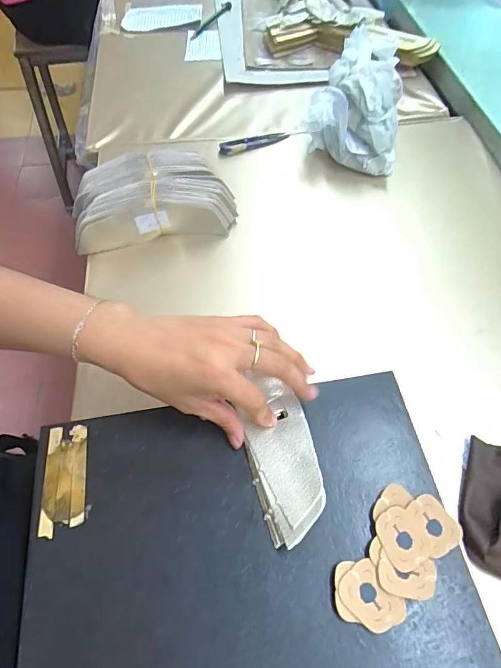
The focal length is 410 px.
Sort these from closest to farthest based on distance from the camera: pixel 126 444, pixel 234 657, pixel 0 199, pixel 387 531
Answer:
pixel 234 657
pixel 387 531
pixel 126 444
pixel 0 199

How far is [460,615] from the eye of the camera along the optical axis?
0.903 ft

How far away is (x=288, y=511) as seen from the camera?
0.972 feet

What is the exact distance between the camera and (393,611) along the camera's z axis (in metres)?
0.27

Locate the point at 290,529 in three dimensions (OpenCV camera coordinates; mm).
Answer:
(28, 137, 289)

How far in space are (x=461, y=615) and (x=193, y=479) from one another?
204 mm

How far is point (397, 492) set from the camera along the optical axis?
1.015 ft

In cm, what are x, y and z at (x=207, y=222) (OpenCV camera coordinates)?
(-4.8, -12.7, 46.8)

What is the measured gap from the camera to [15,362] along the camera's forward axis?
4.000 ft

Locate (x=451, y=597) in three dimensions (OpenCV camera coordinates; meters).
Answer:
(0.136, 0.179, 0.280)

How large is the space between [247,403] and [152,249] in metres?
0.26

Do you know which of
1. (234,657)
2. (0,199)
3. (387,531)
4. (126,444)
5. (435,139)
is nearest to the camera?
(234,657)

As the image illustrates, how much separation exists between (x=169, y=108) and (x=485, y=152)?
46.7 centimetres

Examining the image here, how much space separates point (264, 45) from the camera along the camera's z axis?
698 millimetres

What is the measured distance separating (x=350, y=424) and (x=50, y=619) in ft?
0.83

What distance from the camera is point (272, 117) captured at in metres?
0.60

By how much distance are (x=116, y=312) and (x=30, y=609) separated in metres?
0.21

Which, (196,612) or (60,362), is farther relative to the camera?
(60,362)

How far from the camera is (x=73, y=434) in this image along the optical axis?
0.34m

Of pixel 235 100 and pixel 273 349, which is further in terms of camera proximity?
pixel 235 100

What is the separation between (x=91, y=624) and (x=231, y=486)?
0.408 ft

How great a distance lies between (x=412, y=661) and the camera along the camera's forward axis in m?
0.26

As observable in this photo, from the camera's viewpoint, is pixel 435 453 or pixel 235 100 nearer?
pixel 435 453
